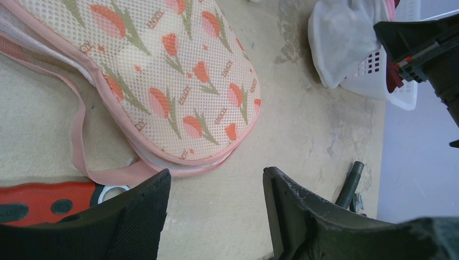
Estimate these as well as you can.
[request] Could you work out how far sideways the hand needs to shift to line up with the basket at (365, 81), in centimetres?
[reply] 27.4 cm to the right
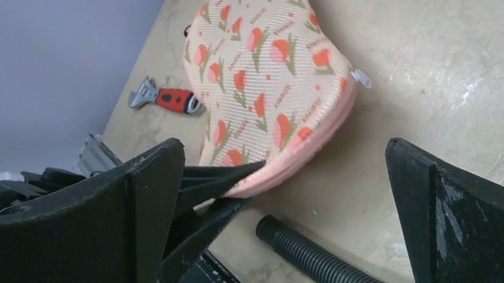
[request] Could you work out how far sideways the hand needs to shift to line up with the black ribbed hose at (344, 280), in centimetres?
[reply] 4.2 cm to the right
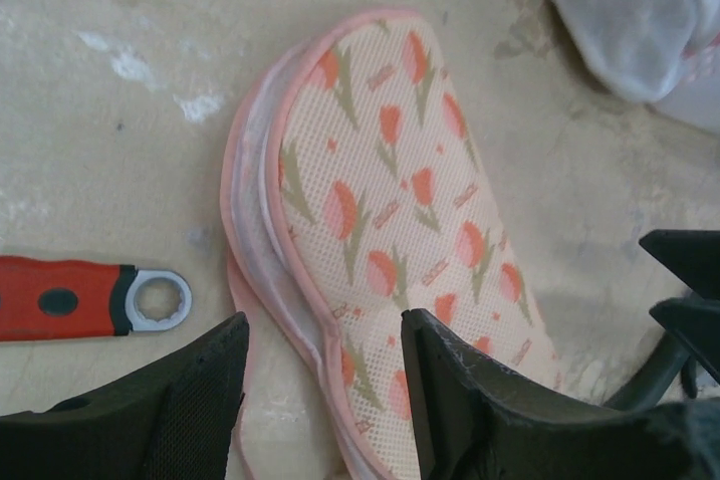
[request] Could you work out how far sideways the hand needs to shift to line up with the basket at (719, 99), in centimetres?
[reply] 33.4 cm to the right
